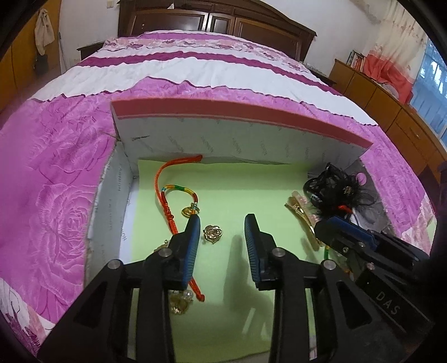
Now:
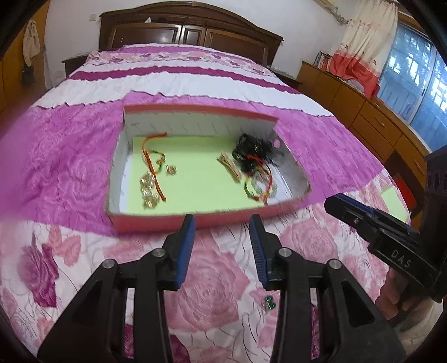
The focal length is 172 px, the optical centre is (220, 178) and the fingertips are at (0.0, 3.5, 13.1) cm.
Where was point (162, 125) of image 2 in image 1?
[193, 139]
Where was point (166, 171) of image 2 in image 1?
[203, 235]
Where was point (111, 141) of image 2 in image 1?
[103, 160]
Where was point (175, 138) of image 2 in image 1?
[218, 165]
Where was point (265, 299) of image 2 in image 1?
out of view
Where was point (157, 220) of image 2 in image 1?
out of view
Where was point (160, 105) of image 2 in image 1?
[185, 102]
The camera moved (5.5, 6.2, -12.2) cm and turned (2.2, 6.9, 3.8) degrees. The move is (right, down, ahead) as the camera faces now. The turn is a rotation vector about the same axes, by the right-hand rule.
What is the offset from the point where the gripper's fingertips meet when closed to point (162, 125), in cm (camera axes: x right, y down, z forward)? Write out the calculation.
Match in image 1: (193, 139)
Lens distortion: too large to triangulate
Estimated depth ≈ 25.5 cm
Right of the camera ≈ -9.4 cm
Down from the camera ≈ -8.5 cm
From the fingertips = (right, down, depth) − fingertips = (-9.4, -8.5, 25.5) − (0.0, 3.5, 13.1) = (-9.4, -12.0, 12.4) cm
Between the fingers? no
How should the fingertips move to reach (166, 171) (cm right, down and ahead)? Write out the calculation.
Match in image 1: (203, 235)
Lens distortion: small
Corrected for the turn = (203, 235) rotated by (-2.2, -6.9, -3.8) degrees = (186, 245)
Disparity in y = 245 − 171 = 74 px
Pixels from centre = 245 − 178 = 67 px
Depth = (focal length × move down − pixels from centre × move ahead) / disparity = (172 × 6.2 − 67 × (-12.2)) / 74 = (1066.4 − (-817.4)) / 74 = 1883.8 / 74 = 25.5 cm
Right of the camera ≈ -8.3 cm
Down from the camera ≈ -1.0 cm
From the fingertips = (right, down, depth) − fingertips = (-8.3, -1.0, 25.5) − (0.0, 3.5, 13.1) = (-8.3, -4.5, 12.4) cm
Between the fingers? no
